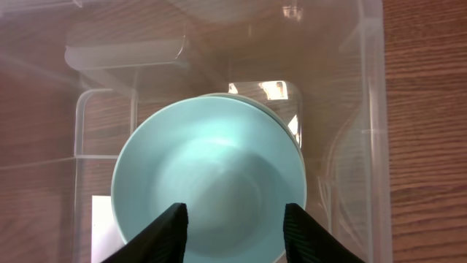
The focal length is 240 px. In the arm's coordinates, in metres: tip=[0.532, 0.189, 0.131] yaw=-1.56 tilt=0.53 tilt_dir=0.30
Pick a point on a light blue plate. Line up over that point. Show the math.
Light blue plate: at (209, 156)
Spot straight below the gripper: (247, 189)
Offset right in the image ≈ -0.027 m
Offset up in the image ≈ 0.021 m
Image right, in the arm's axes = (cos(yaw), sin(yaw)) = (cos(-1.56), sin(-1.56)) = (0.011, -1.000)
Image up, in the arm's axes = (-sin(yaw), cos(yaw)) = (1.000, 0.011)
Move = offset right × image right + offset up × image up = -0.027 × (0.011, -1.000) + 0.021 × (1.000, 0.011) = (0.021, 0.027) m
Target = tip + move = (0.532, 0.189) + (0.021, 0.027) = (0.553, 0.216) m
Distance to move = √(0.021² + 0.027²) = 0.034 m
Already lined up (within 0.02 m)? 0.034 ≥ 0.02, so no
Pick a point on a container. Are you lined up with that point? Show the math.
Container: at (106, 58)
Spot straight below the gripper: (247, 189)
Offset right in the image ≈ -0.173 m
Offset up in the image ≈ 0.130 m
Image right, in the arm's axes = (cos(yaw), sin(yaw)) = (cos(-1.56), sin(-1.56)) = (0.011, -1.000)
Image up, in the arm's axes = (-sin(yaw), cos(yaw)) = (1.000, 0.011)
Move = offset right × image right + offset up × image up = -0.173 × (0.011, -1.000) + 0.130 × (1.000, 0.011) = (0.128, 0.174) m
Target = tip + move = (0.532, 0.189) + (0.128, 0.174) = (0.660, 0.363) m
Distance to move = √(0.128² + 0.174²) = 0.216 m
Lined up (within 0.02 m)? 0.216 ≥ 0.02, so no
